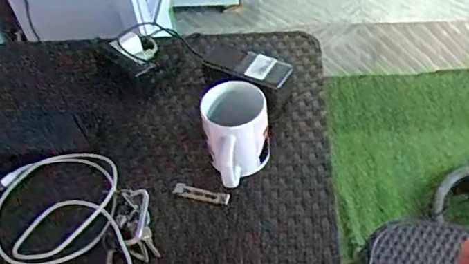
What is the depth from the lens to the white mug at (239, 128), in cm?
64.2
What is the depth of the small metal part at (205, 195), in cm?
64.8
